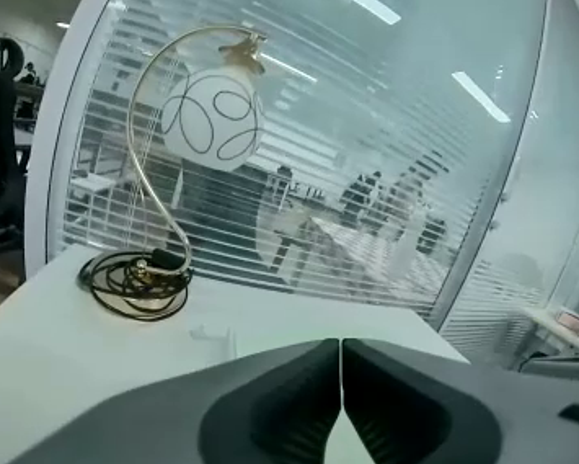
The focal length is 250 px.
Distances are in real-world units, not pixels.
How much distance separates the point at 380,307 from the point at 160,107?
2.064ft

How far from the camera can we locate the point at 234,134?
0.880 feet

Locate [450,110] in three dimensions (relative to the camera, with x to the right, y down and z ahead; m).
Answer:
(0.380, -0.298, 0.473)

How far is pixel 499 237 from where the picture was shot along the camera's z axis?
0.635 meters

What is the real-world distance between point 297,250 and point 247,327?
0.636 feet

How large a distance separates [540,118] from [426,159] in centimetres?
58.4

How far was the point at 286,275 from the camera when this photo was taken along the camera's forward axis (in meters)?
0.517

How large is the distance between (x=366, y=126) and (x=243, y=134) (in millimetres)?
291

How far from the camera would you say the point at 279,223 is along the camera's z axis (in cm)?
48.0

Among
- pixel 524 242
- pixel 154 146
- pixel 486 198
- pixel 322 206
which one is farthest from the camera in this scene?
pixel 524 242

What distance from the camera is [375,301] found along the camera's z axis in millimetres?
605

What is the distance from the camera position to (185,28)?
0.337 meters

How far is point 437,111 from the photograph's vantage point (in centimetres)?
47.0

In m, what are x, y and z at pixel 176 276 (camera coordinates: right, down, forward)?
(-0.170, 0.067, 0.364)

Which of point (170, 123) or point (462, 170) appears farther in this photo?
point (462, 170)

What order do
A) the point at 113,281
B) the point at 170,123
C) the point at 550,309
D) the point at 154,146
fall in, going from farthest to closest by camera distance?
the point at 550,309, the point at 154,146, the point at 113,281, the point at 170,123

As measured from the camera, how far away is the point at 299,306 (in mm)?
474

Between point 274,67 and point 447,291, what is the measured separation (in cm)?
77.0

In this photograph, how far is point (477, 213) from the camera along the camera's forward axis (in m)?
0.595

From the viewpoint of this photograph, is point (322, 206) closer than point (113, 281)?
No

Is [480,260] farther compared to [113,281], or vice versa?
[480,260]

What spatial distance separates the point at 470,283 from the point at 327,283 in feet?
1.681

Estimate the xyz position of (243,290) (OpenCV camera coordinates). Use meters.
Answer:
(-0.087, 0.109, 0.465)
